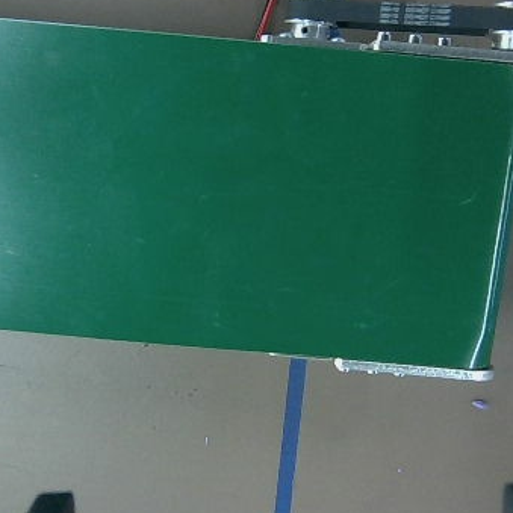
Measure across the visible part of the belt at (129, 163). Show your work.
True size ≈ 15.0 cm
Opposite edges: (116, 338), (140, 32)
Size in pixels = √((140 - 116)² + (338 - 32)²) = 307 px
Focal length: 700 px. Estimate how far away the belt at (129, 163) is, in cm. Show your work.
Distance from the camera = focal length × true size / size in pixels = 700 × 15.0 / 307 = 34.2 cm
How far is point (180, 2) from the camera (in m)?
0.388
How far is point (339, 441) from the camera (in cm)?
43.4
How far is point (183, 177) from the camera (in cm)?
34.1
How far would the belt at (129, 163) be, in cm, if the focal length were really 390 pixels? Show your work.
Distance from the camera = focal length × true size / size in pixels = 390 × 15.0 / 307 = 19.1 cm
